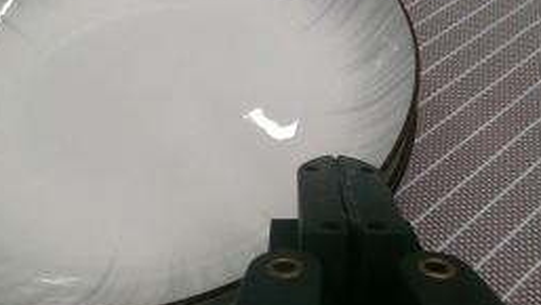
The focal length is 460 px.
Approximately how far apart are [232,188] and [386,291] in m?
0.100

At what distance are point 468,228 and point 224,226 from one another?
3.36 inches

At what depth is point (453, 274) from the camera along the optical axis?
0.067 meters

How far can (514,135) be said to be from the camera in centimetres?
17.8

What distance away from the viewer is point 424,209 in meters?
0.160

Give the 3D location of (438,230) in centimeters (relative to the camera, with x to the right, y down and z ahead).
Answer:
(5.9, 2.7, 15.5)

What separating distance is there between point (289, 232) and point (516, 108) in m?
0.143

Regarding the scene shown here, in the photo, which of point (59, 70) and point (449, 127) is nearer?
point (449, 127)

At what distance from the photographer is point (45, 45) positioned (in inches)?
8.42

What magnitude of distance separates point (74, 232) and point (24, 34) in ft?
0.337

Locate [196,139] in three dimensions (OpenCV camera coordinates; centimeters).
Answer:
(-2.8, -0.5, 18.2)

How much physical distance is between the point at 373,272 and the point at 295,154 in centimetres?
10.2

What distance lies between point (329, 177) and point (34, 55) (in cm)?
16.8

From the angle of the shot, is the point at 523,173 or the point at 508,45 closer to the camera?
the point at 523,173

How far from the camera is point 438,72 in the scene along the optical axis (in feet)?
0.665

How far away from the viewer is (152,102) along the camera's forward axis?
0.195m

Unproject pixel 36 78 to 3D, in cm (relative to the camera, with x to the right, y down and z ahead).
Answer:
(-10.0, -3.1, 20.5)

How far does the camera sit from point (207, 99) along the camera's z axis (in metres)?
0.194

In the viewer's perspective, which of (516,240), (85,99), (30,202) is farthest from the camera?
(85,99)

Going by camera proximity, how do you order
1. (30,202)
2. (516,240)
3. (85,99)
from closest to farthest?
1. (516,240)
2. (30,202)
3. (85,99)

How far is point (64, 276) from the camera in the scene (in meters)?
0.145

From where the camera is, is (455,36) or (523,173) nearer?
(523,173)

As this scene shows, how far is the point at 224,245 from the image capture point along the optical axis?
0.503 feet
